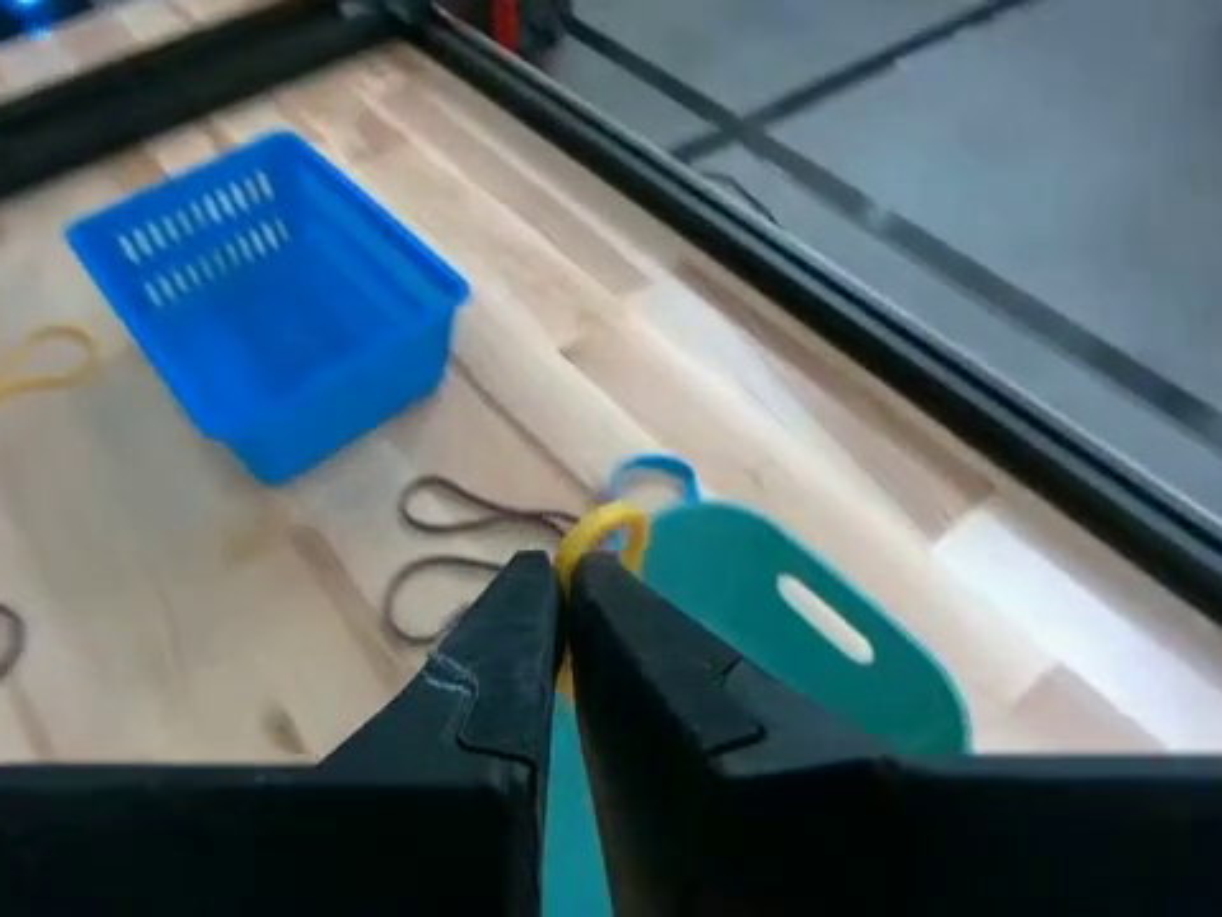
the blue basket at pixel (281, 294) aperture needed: 116 millimetres.
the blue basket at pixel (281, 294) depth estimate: 401 millimetres.
